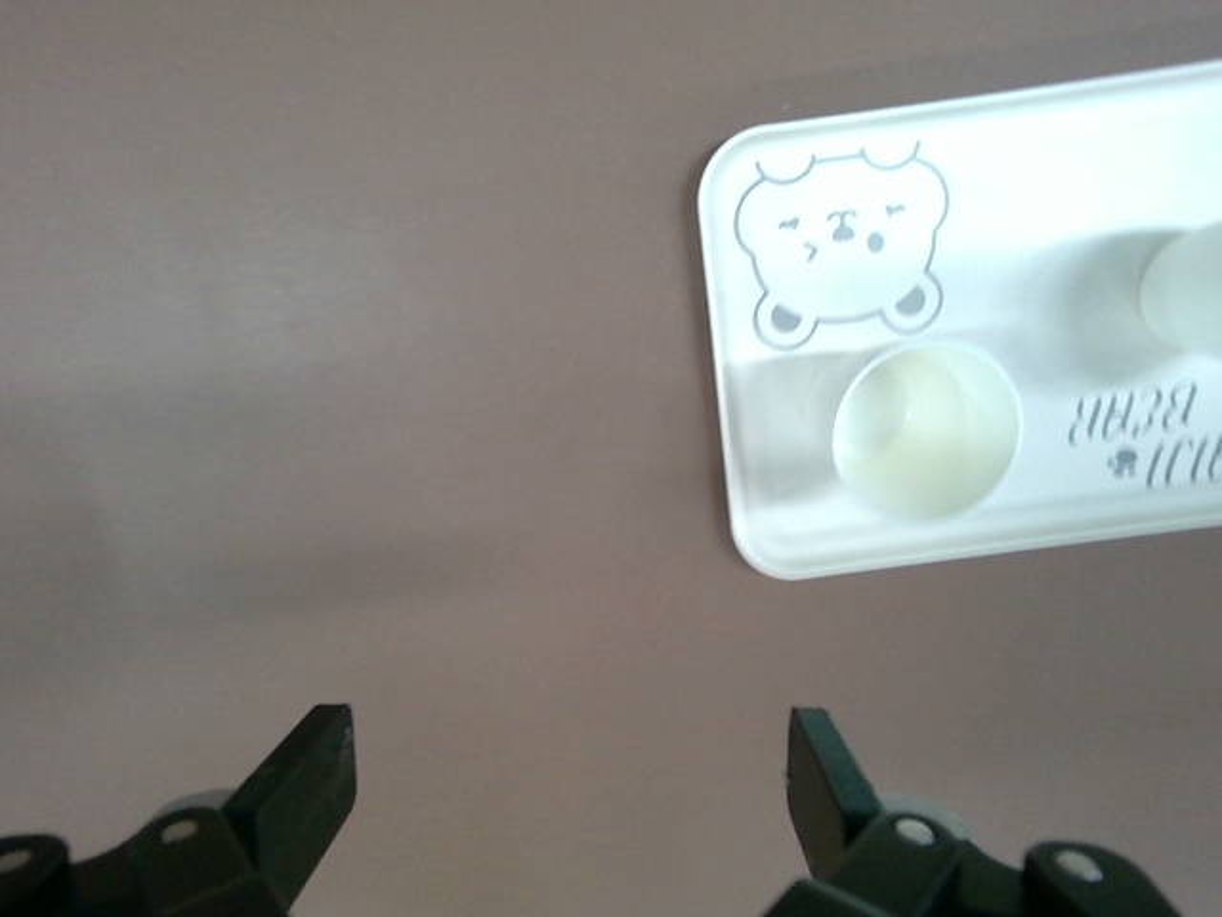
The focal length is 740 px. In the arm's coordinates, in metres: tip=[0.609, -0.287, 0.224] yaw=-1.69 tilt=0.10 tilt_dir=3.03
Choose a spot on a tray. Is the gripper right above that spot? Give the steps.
Tray: pixel (772, 480)
Where the gripper would land: (597, 504)
Error right in the picture ≈ 0.091 m
Error up in the picture ≈ 0.011 m
Picture right, in the arm's axes = (cos(yaw), sin(yaw)) = (cos(-1.69), sin(-1.69)) = (-0.119, -0.993)
Picture up, in the arm's axes = (-sin(yaw), cos(yaw)) = (0.993, -0.119)
Move = error right × picture right + error up × picture up = 0.091 × (-0.119, -0.993) + 0.011 × (0.993, -0.119) = (0.000, -0.092) m
Target = tip + move = (0.609, -0.287) + (0.000, -0.092) = (0.609, -0.379) m
Length of the move = √(0.000² + (-0.092)²) = 0.092 m
Lined up (within 0.02 m)? 0.092 ≥ 0.02, so no
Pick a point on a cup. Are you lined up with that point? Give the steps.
Cup: pixel (927, 428)
Where the gripper would land: (597, 504)
Error right in the picture ≈ 0.170 m
Error up in the picture ≈ 0.036 m
Picture right, in the arm's axes = (cos(yaw), sin(yaw)) = (cos(-1.69), sin(-1.69)) = (-0.119, -0.993)
Picture up, in the arm's axes = (-sin(yaw), cos(yaw)) = (0.993, -0.119)
Move = error right × picture right + error up × picture up = 0.170 × (-0.119, -0.993) + 0.036 × (0.993, -0.119) = (0.016, -0.173) m
Target = tip + move = (0.609, -0.287) + (0.016, -0.173) = (0.625, -0.460) m
Length of the move = √(0.016² + (-0.173)²) = 0.174 m
Lined up (within 0.02 m)? 0.174 ≥ 0.02, so no
